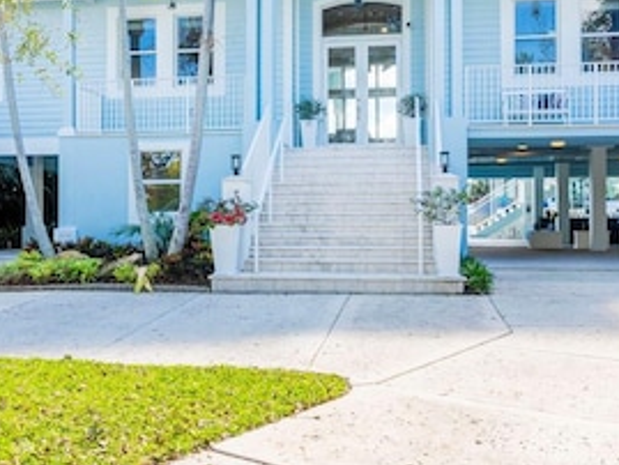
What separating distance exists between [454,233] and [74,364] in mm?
5201

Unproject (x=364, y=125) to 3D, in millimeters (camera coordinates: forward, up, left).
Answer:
(13796, 2003, -1004)

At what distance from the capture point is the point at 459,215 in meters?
9.56

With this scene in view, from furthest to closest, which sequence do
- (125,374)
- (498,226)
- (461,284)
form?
(498,226), (461,284), (125,374)

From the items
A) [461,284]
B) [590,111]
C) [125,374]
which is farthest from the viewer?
[590,111]

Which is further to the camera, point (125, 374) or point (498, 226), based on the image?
point (498, 226)

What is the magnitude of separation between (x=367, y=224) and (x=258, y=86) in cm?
313

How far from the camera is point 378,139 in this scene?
45.5ft

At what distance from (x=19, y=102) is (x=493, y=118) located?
9.29 meters

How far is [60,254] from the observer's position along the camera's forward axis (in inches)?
462

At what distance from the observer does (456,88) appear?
11454 millimetres

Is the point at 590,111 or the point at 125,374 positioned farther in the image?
the point at 590,111

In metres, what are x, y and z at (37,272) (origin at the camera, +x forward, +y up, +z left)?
(10.20, -0.55, 3.79)

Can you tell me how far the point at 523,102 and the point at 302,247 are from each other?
5.31 m

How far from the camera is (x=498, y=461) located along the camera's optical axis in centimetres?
355

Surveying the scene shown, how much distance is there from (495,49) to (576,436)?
10.8 meters

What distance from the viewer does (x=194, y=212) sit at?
1166cm

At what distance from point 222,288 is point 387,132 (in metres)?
5.60

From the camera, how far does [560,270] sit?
1215 centimetres

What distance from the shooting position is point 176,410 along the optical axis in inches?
165

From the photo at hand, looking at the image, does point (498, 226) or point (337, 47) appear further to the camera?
point (498, 226)

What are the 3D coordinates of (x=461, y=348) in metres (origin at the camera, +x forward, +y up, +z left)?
(5.99, -0.92, -1.20)

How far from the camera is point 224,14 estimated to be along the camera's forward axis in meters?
13.9
